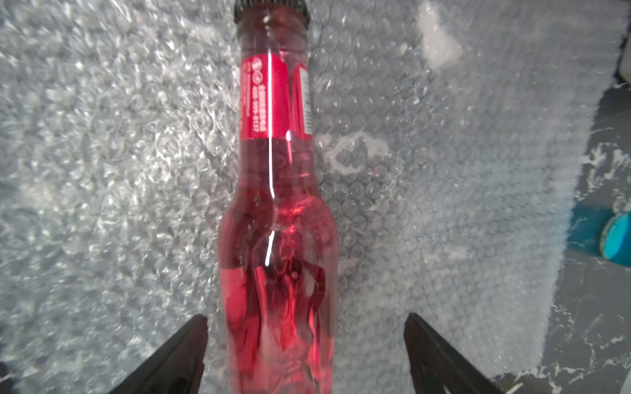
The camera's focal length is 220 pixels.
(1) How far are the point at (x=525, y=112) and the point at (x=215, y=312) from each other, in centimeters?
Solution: ~25.5 centimeters
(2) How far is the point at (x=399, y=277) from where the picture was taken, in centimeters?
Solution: ~16.6 centimeters
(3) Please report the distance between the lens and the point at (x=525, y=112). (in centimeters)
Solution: ~16.8 centimeters
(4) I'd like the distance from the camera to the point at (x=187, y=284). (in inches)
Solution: ~4.8 inches
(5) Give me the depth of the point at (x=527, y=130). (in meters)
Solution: ~0.172 meters
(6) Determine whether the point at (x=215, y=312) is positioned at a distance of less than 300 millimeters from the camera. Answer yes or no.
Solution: yes
